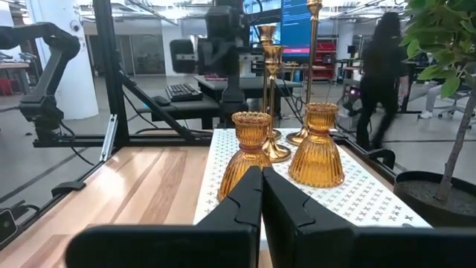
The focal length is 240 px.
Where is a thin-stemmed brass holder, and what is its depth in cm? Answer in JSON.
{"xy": [294, 138], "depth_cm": 42.3}
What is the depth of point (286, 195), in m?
0.07
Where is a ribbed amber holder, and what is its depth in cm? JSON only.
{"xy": [316, 171], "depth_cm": 27.5}
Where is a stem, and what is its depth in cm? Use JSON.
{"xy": [442, 194], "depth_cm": 34.9}
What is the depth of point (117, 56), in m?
0.71
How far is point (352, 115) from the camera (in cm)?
375.8
